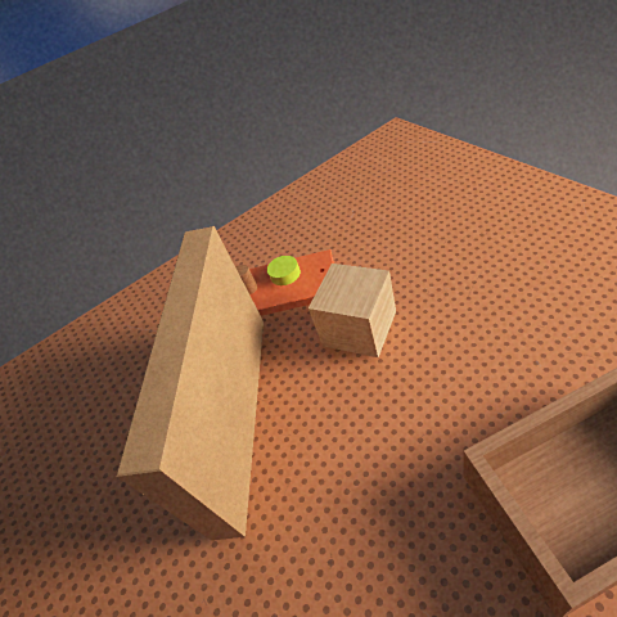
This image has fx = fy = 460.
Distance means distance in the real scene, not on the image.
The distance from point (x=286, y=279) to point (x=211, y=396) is 0.169 m.
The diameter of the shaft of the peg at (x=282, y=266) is 0.029 m.
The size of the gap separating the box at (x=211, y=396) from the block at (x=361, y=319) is 0.055 m.
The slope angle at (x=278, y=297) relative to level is 1 degree.
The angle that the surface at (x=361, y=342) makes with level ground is 90 degrees.
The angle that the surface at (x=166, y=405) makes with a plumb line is 89 degrees.
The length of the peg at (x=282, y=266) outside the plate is 0.011 m.
